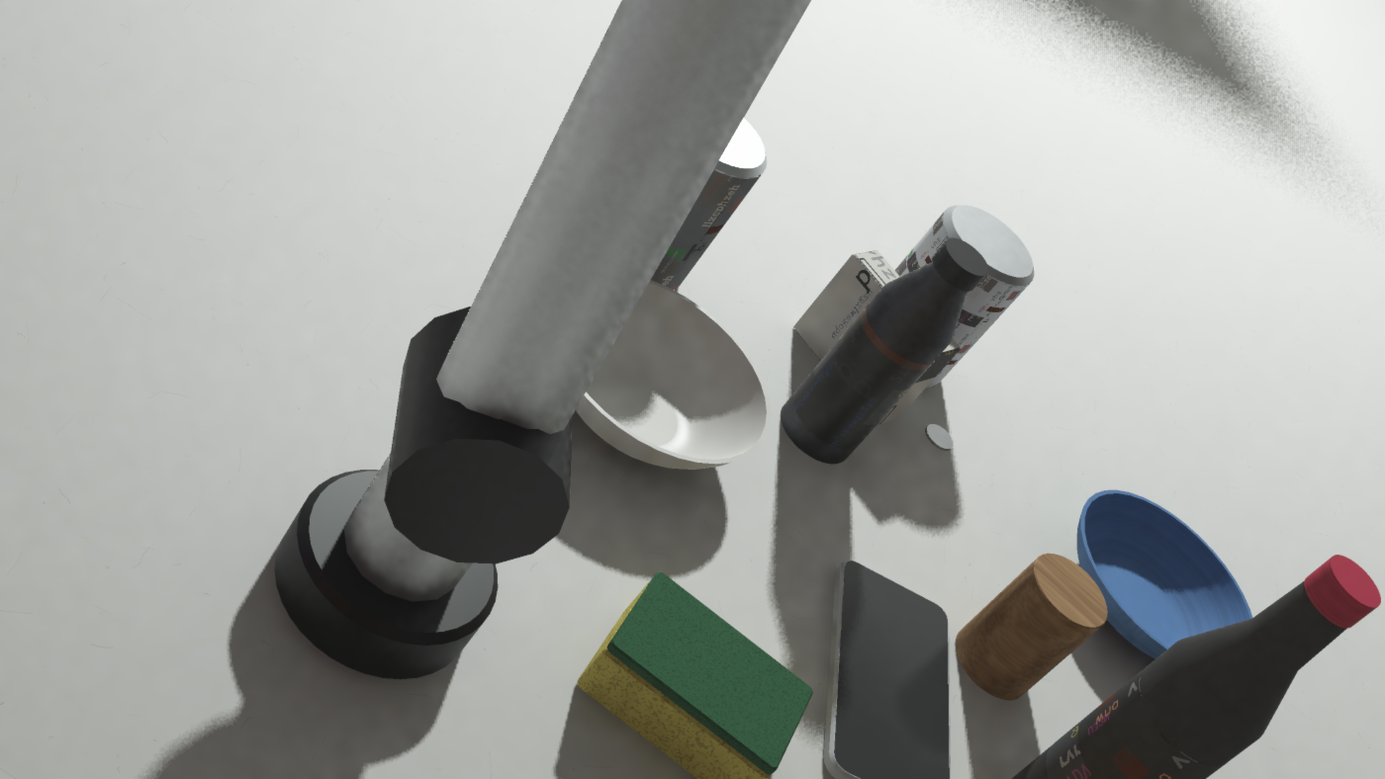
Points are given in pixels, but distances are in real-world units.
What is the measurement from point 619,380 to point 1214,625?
1.458ft

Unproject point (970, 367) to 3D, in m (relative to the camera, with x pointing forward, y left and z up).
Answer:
(1.199, -0.201, 0.016)

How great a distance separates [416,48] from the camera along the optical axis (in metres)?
1.096

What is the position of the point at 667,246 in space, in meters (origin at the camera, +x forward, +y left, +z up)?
(0.619, 0.009, 0.053)

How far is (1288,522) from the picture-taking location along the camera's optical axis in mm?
1298

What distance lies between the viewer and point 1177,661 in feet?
2.681

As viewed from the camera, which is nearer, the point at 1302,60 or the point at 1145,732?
the point at 1145,732

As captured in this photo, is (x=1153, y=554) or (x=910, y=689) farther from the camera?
(x=1153, y=554)

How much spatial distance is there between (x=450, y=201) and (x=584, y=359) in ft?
1.278

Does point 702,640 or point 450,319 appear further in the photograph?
point 702,640

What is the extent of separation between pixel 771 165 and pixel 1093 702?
467 millimetres

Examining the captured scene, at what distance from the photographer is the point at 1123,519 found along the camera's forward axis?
1127mm

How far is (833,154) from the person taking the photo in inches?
51.58

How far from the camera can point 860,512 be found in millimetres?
1010

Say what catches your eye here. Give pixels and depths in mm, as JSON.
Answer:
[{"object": "cylinder", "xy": [1031, 627], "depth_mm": 926}, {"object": "phone", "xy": [886, 681], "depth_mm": 904}]

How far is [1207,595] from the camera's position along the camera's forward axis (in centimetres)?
112.2

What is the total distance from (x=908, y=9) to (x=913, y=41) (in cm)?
6.1

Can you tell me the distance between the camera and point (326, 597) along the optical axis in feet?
2.333
